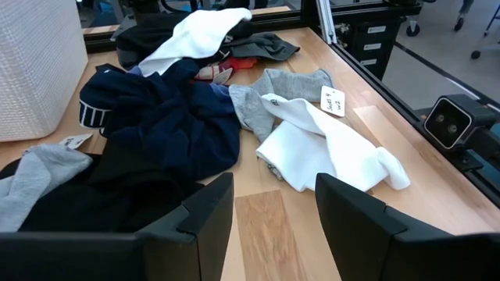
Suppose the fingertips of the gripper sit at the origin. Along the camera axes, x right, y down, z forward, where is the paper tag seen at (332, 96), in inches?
[4.0, -3.3, 9.5]
